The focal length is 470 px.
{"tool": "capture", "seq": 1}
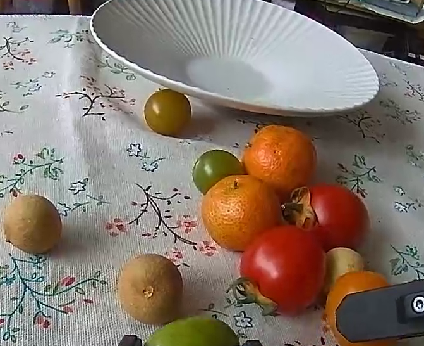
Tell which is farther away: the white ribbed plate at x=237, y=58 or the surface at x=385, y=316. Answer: white ribbed plate at x=237, y=58
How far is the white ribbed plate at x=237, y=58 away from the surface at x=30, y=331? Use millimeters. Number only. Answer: 278
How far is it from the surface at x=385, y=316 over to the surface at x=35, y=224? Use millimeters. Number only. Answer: 139
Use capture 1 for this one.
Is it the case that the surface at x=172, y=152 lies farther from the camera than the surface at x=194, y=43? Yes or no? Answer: no
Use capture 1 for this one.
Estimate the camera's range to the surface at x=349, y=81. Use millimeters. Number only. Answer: 330
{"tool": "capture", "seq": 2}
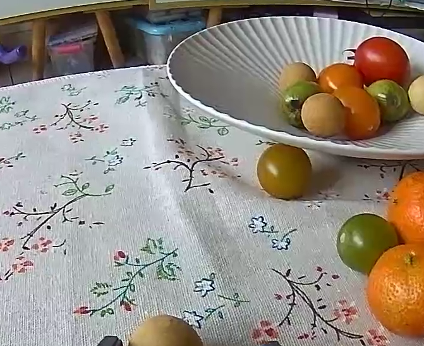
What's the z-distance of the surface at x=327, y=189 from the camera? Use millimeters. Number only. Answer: 246
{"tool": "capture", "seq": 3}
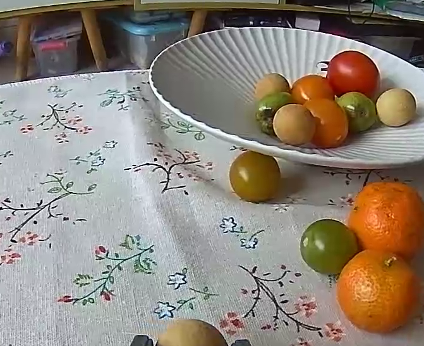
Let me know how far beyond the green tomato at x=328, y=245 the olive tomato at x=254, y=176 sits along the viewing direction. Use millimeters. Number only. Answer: 42
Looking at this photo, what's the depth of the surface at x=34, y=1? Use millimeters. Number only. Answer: 1022
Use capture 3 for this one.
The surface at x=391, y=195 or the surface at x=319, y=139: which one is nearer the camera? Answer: surface at x=391, y=195
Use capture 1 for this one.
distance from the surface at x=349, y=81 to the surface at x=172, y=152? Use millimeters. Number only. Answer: 148
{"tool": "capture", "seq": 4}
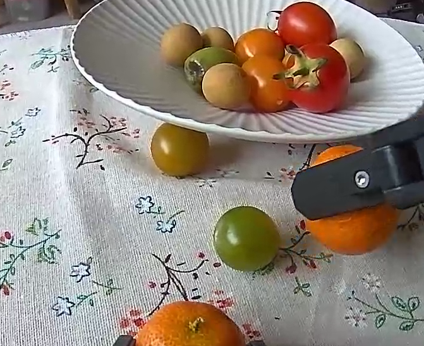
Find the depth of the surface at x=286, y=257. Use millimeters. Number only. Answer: 199
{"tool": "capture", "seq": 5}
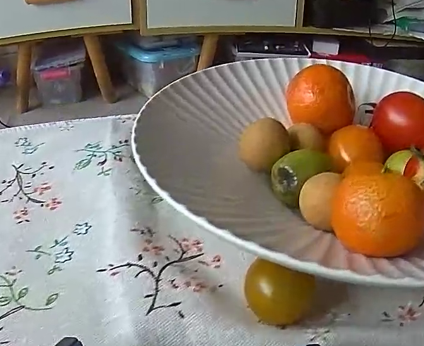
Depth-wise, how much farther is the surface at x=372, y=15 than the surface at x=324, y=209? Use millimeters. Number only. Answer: 923
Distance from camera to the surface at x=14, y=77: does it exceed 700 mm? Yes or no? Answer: yes
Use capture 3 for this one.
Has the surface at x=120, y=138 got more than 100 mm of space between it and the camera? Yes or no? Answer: yes
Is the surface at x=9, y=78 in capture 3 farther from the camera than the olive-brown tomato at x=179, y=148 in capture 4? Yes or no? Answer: yes
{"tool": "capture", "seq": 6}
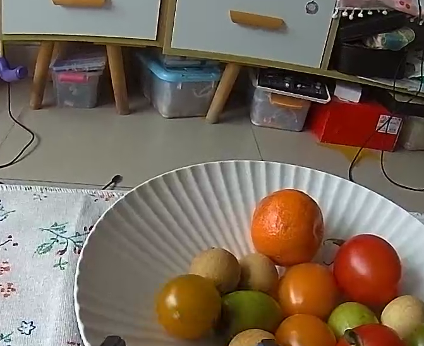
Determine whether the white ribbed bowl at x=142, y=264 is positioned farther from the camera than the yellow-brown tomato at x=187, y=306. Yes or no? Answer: yes
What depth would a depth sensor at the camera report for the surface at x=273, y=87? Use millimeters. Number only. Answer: 1109
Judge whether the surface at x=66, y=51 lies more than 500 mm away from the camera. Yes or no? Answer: yes
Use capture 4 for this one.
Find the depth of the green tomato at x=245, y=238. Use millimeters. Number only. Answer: 183
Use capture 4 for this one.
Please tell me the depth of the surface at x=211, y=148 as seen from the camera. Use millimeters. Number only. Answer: 246
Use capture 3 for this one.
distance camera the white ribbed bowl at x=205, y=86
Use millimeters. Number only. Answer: 323
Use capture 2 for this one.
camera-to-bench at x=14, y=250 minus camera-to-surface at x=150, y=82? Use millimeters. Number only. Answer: -137
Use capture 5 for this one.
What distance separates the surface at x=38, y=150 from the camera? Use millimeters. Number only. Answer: 278
